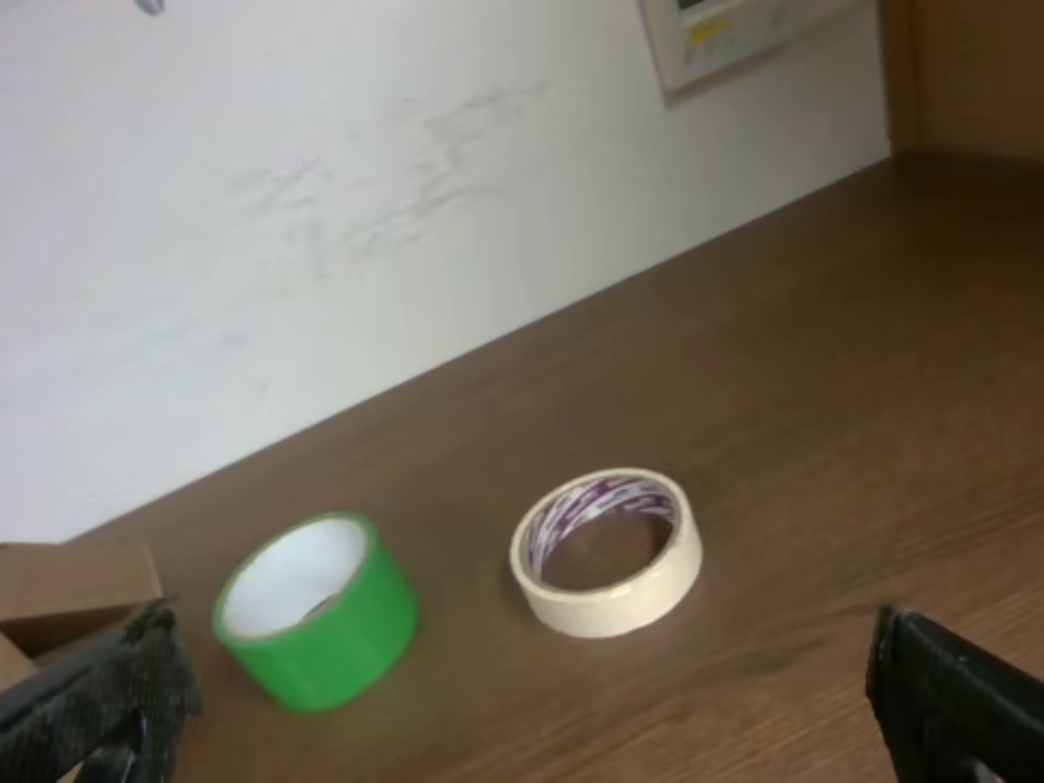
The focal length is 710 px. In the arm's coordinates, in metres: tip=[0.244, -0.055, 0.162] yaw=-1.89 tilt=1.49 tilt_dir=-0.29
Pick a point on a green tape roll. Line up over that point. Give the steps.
Green tape roll: pixel (312, 634)
Where the gripper would land: below the picture
Error right in the picture ≈ -0.157 m
Error up in the picture ≈ 0.158 m
Picture right, in the arm's axes = (cos(yaw), sin(yaw)) = (cos(-1.89), sin(-1.89)) = (-0.314, -0.949)
Picture up, in the arm's axes = (-sin(yaw), cos(yaw)) = (0.949, -0.314)
Move = error right × picture right + error up × picture up = -0.157 × (-0.314, -0.949) + 0.158 × (0.949, -0.314) = (0.199, 0.099) m
Goal = tip + move = (0.244, -0.055) + (0.199, 0.099) = (0.443, 0.044) m
Distance to move = √(0.199² + 0.099²) = 0.222 m
Lined up before moving (within 0.02 m)? 0.222 ≥ 0.02, so no
